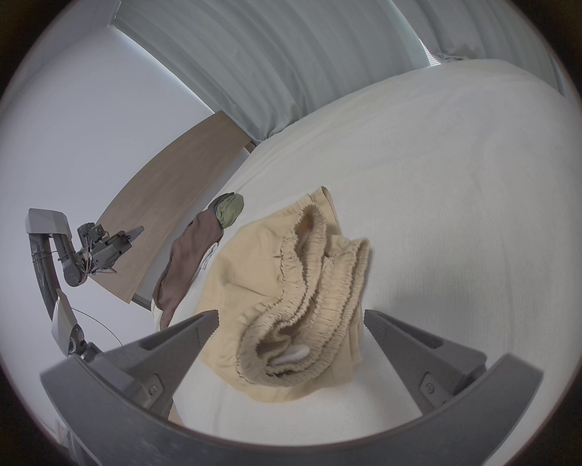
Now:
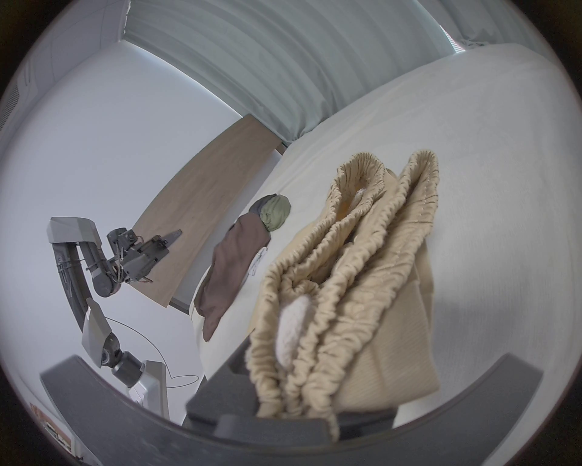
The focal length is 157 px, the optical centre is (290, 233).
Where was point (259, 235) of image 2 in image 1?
[212, 231]
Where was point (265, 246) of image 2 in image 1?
[217, 242]
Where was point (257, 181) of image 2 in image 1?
[223, 178]
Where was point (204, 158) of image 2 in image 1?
[172, 153]
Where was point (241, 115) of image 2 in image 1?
[213, 111]
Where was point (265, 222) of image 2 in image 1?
[219, 219]
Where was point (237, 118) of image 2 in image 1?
[209, 114]
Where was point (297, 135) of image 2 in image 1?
[267, 135]
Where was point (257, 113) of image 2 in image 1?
[229, 110]
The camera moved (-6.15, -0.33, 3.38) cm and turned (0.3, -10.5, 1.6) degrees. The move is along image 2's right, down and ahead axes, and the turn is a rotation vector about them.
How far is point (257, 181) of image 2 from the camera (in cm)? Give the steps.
Match in image 1: (223, 178)
Lens distortion: small
Corrected for the turn = (223, 178) rotated by (-0.3, 10.5, -1.6) degrees = (254, 183)
Disparity in x = 254 − 257 = -3 px, too small to triangulate
Estimated depth ≈ 112.9 cm
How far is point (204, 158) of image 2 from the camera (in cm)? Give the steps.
Match in image 1: (172, 153)
Lens distortion: too large to triangulate
Estimated depth ≈ 90.3 cm
